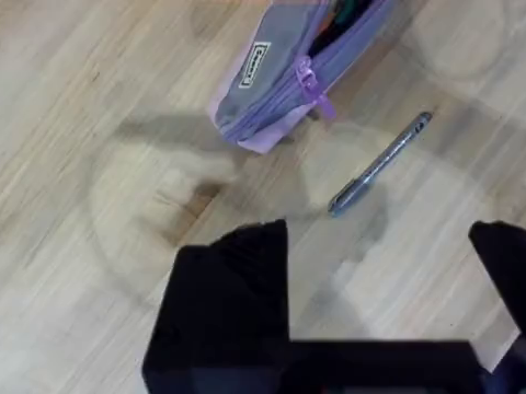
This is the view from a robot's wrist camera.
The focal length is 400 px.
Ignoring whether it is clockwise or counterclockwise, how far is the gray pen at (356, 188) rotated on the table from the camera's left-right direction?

43 degrees

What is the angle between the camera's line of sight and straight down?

7 degrees

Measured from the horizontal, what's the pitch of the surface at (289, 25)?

60 degrees

